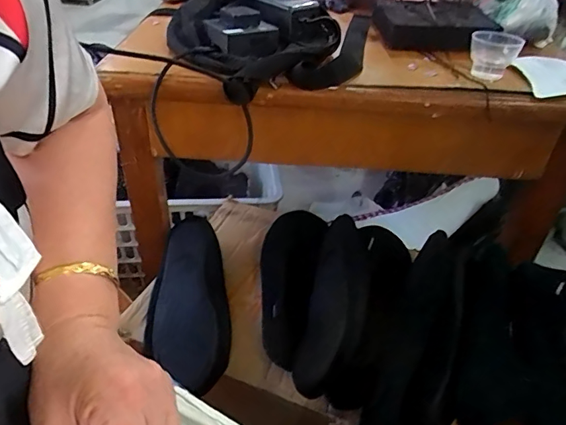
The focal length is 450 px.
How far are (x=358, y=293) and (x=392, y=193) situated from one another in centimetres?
71.4

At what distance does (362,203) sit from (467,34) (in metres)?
0.640

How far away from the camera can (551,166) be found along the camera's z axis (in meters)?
0.840

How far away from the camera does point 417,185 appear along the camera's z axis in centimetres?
119.2

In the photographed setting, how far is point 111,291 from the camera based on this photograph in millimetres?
319

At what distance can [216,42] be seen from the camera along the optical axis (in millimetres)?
549

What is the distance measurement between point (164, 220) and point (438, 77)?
0.425 metres

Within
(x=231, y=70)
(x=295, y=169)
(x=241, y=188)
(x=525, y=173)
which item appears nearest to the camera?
(x=231, y=70)

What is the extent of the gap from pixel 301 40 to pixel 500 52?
9.38 inches

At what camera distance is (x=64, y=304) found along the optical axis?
28.4 cm

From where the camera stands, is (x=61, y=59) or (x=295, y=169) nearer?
(x=61, y=59)

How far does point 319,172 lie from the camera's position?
4.765 ft

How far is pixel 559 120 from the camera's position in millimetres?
519

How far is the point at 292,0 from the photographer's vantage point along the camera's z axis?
62.3 cm

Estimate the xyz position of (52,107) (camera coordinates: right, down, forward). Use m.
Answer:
(-0.158, -0.072, 0.302)

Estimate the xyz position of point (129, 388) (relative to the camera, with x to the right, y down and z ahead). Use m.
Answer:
(-0.084, 0.096, 0.242)

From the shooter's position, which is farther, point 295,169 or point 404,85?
point 295,169

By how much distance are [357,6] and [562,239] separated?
0.836 metres

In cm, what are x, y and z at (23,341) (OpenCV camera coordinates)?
(-12.5, 6.2, 21.3)

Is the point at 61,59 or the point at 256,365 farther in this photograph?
the point at 256,365

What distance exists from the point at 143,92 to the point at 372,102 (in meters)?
0.274

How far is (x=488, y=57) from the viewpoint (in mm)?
536

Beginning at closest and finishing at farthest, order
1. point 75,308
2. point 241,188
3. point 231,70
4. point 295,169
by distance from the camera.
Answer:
point 75,308, point 231,70, point 241,188, point 295,169
